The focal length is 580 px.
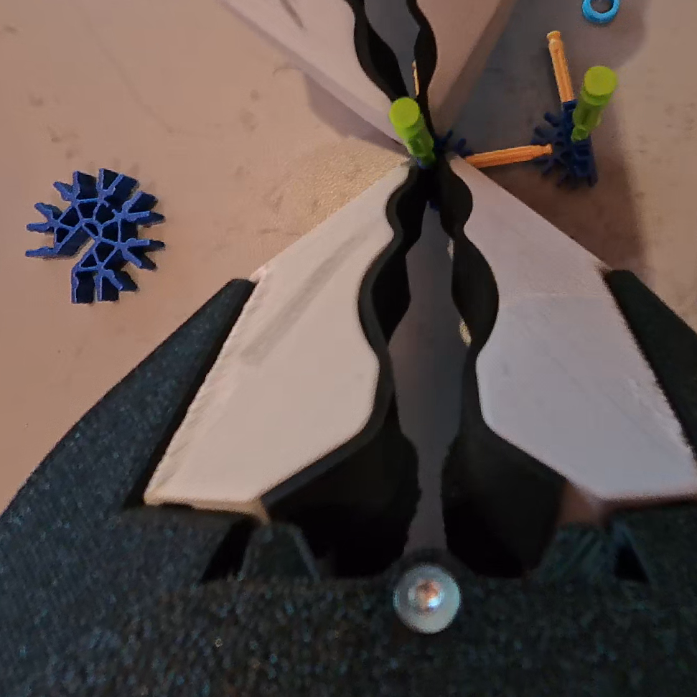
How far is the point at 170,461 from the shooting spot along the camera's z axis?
0.07 m

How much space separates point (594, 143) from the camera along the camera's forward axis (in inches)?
5.41

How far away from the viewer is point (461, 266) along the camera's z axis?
0.10 meters

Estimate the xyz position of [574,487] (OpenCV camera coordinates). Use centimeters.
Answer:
(2.5, 1.5, 6.6)

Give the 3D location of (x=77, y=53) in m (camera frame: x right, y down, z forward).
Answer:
(-0.082, -0.092, 0.176)

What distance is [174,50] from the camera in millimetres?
168

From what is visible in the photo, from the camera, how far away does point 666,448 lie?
0.07 m

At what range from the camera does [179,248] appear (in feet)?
0.56

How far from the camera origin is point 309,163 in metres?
0.16

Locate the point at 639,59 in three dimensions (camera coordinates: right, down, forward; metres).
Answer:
(0.078, -0.077, 0.133)

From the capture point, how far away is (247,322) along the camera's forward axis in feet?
0.30

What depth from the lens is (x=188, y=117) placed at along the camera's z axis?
0.551 feet
